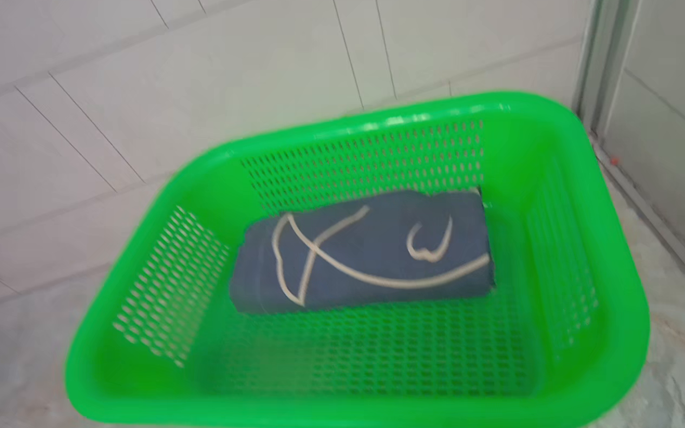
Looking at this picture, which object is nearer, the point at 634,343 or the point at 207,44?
the point at 634,343

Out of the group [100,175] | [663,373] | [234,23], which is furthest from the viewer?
[100,175]

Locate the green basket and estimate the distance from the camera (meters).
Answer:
(329, 414), 0.190 meters

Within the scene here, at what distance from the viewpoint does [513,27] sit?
1.234 ft

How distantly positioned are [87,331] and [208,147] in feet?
0.729

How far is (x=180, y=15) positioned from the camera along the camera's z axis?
375 mm

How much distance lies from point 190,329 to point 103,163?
0.714 ft

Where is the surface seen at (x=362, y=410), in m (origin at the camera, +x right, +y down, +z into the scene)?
(0.011, 0.099, 0.185)

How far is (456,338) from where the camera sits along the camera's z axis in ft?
0.932

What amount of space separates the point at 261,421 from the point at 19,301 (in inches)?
20.57

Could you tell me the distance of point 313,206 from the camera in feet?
1.429

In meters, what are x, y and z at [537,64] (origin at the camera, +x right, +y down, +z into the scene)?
(0.214, -0.149, 0.398)

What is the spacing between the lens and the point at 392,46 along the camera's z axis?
38.9 cm

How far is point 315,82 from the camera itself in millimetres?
412

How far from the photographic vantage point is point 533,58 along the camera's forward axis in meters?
0.395

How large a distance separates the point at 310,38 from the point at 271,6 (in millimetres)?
40

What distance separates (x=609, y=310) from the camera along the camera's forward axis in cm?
17.4

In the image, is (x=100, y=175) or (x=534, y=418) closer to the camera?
(x=534, y=418)
